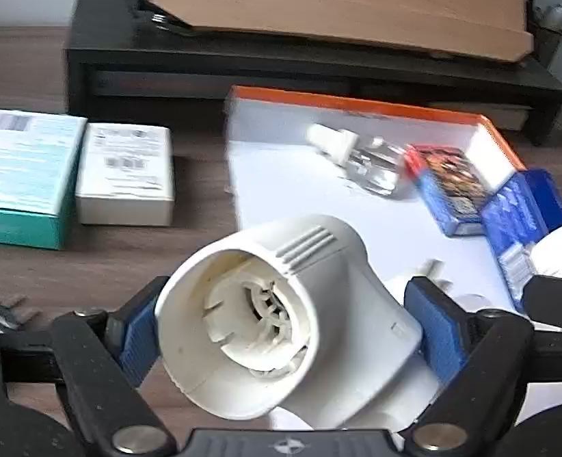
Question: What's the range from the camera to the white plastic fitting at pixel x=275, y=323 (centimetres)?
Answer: 12.3cm

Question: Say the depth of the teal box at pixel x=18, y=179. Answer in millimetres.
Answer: 272mm

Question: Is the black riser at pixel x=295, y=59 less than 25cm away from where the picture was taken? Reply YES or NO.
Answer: NO

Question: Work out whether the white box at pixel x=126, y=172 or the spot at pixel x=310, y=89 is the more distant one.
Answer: The spot at pixel x=310, y=89

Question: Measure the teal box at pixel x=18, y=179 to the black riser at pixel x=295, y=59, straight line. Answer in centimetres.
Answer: 20.9cm

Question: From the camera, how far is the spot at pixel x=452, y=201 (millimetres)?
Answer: 363mm

